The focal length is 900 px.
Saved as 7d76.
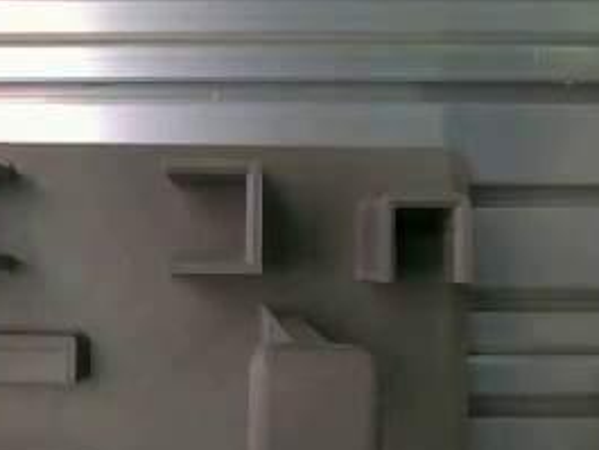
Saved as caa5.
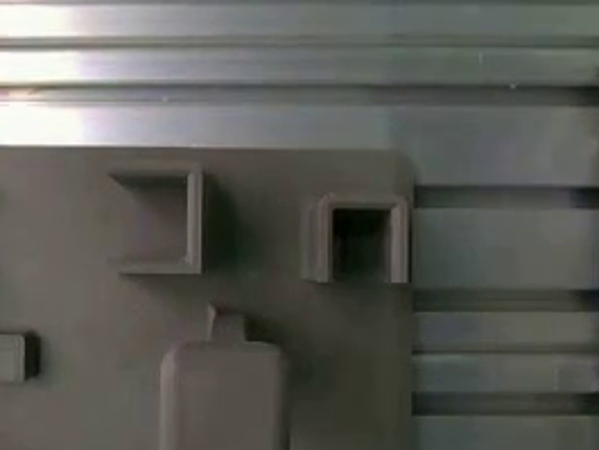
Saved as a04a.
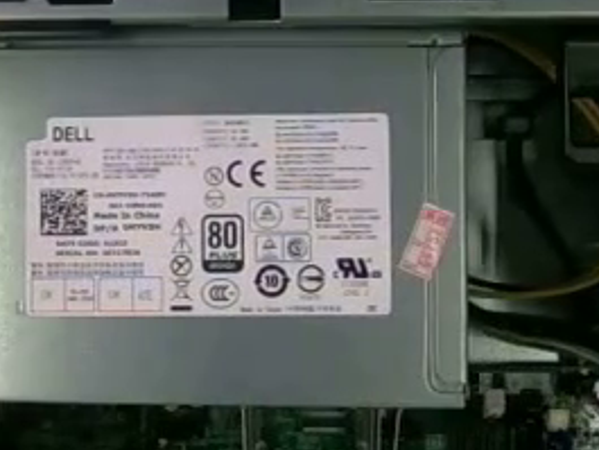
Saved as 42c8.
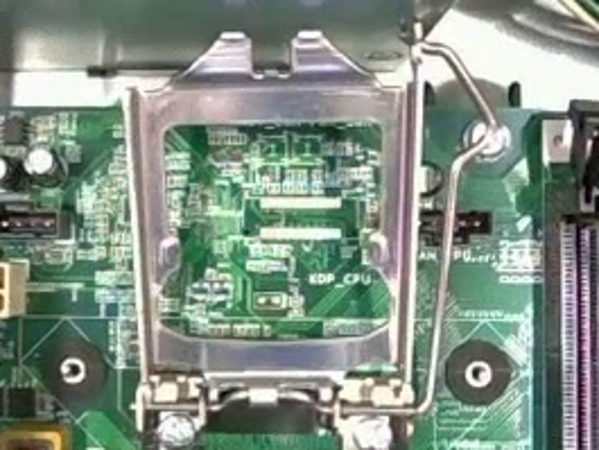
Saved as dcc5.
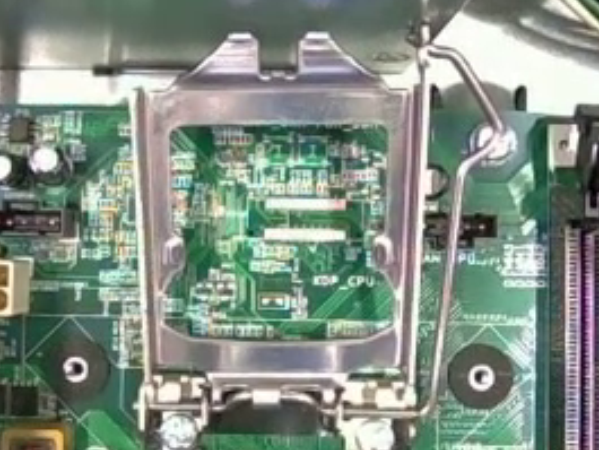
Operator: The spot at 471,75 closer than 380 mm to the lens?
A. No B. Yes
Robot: B.
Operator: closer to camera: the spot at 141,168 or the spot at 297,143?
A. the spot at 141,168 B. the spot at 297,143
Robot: A.
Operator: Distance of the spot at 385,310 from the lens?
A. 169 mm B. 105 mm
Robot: A.
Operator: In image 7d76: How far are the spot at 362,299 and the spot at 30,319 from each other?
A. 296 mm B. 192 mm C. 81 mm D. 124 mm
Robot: D.
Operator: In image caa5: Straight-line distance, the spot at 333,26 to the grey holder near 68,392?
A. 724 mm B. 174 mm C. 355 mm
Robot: B.
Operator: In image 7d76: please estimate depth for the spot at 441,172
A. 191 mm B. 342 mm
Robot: B.
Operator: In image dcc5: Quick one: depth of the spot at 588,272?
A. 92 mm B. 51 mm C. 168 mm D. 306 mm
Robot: C.
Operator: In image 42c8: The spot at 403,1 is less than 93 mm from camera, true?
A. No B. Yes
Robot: A.
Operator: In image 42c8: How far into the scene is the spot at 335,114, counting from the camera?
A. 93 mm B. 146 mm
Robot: B.
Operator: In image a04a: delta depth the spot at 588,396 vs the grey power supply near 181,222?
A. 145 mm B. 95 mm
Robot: A.
